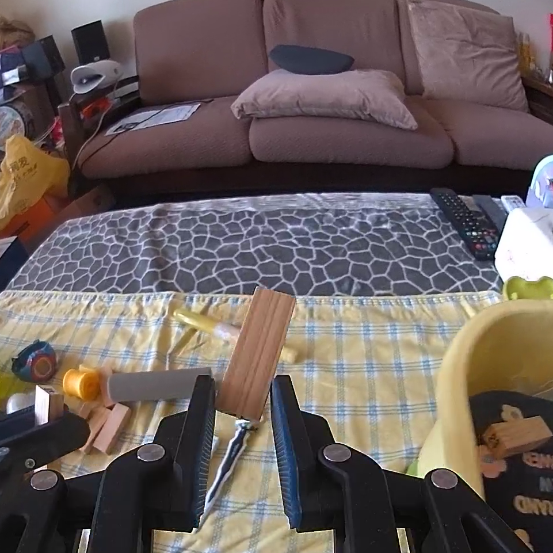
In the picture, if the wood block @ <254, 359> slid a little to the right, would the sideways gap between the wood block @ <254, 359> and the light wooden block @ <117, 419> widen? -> yes
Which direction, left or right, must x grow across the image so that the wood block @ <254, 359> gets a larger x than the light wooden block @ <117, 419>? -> right
